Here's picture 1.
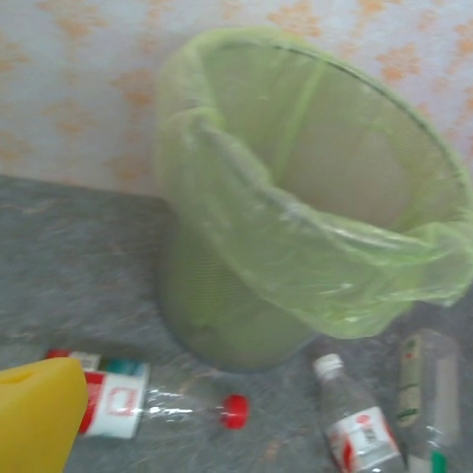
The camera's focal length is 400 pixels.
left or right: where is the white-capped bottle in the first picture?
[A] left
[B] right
[B]

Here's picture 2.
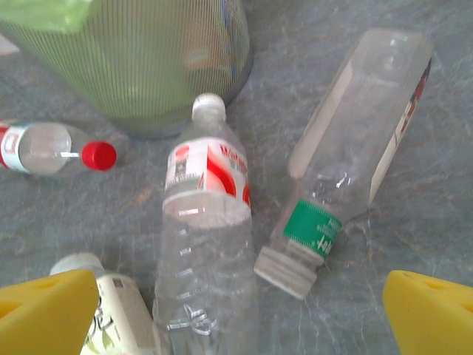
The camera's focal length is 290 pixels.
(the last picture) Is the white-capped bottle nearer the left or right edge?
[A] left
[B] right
[B]

